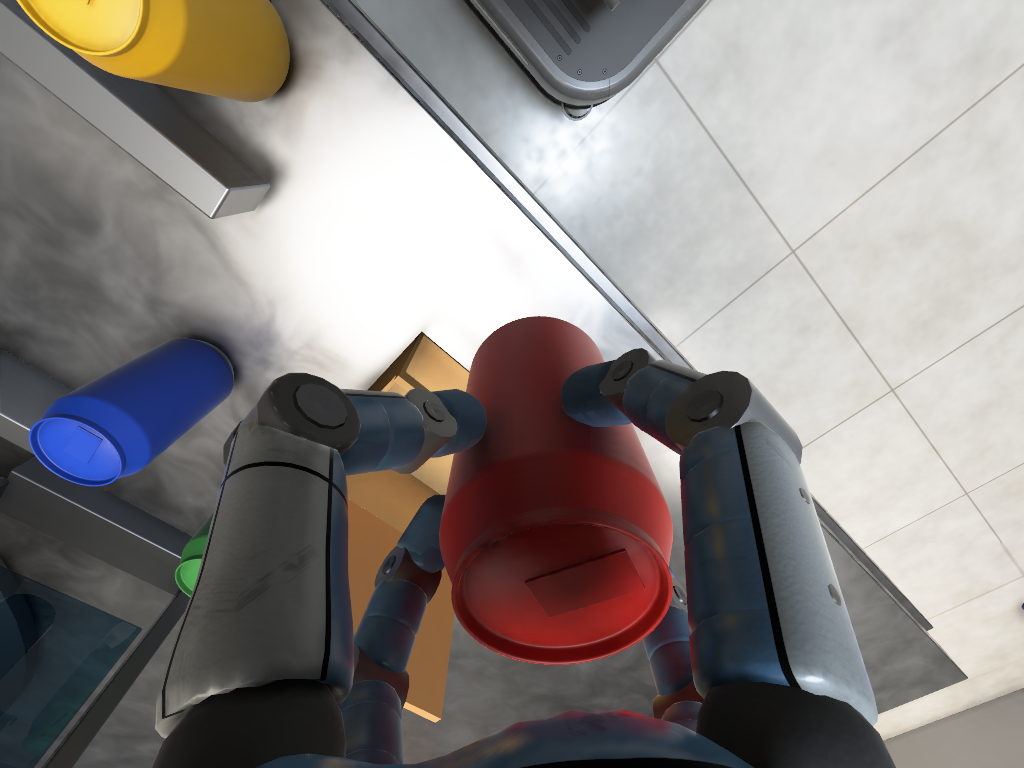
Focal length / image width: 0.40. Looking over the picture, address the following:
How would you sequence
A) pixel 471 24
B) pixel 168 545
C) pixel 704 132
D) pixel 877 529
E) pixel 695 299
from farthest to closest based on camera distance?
1. pixel 877 529
2. pixel 695 299
3. pixel 704 132
4. pixel 471 24
5. pixel 168 545

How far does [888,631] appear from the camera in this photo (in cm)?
52.2

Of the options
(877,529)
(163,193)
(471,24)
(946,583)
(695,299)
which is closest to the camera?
(163,193)

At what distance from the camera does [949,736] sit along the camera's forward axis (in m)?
2.174

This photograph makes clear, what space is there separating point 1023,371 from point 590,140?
1498 millimetres

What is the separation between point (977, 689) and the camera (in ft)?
6.921

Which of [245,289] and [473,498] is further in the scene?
[245,289]

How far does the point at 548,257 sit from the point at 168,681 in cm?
31.1

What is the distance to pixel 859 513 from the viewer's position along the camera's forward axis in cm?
159.1

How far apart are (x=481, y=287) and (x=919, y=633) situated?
66.1cm

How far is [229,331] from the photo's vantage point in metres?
0.348

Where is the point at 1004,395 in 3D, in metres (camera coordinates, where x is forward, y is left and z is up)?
(1.365, -1.540, -0.036)

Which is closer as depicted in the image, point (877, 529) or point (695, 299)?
point (695, 299)

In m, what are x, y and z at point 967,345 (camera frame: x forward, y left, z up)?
(1.288, -1.344, 0.114)

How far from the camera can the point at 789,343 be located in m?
1.286

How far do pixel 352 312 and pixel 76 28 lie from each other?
0.196m

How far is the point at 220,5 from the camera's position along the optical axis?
0.194 metres

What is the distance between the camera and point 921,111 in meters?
1.019

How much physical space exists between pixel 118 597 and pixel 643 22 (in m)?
1.126

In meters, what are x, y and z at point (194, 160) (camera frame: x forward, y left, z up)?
(0.248, 0.180, 0.127)

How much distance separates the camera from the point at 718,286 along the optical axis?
120.8 centimetres

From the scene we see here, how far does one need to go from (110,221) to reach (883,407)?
1827mm

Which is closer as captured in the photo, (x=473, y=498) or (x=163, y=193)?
(x=473, y=498)
